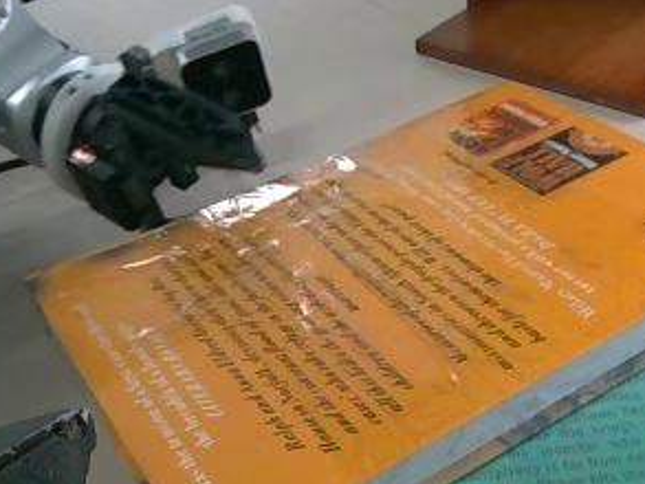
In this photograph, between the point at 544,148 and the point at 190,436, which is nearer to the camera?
the point at 190,436

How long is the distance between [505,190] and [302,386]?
13.0 centimetres

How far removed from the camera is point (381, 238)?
0.340 meters

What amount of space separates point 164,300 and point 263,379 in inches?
2.41

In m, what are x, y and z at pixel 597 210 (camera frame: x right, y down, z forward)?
(0.105, -0.012, 0.337)

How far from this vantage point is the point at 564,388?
11.30 inches

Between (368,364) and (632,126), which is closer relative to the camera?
(368,364)

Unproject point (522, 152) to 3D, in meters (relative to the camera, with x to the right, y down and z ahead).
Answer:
(0.084, -0.037, 0.376)

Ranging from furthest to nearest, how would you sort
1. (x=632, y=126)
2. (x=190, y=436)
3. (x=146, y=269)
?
(x=632, y=126), (x=146, y=269), (x=190, y=436)

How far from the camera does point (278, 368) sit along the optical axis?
0.947ft

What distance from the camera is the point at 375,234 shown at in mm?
344

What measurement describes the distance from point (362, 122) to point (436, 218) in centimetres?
16.9

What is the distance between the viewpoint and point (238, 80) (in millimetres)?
429

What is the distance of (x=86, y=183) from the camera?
37.6 centimetres

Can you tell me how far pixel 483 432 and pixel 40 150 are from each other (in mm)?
229

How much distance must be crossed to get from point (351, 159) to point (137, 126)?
0.303ft

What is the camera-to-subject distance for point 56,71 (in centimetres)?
38.8

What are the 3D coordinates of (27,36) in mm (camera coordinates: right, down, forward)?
(-134, -92, 403)

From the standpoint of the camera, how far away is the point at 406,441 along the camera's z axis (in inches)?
10.16

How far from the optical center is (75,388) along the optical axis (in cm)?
37.0

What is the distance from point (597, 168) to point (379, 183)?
89 mm

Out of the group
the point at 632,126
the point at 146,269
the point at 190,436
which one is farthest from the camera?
the point at 632,126

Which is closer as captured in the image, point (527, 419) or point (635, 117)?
point (527, 419)
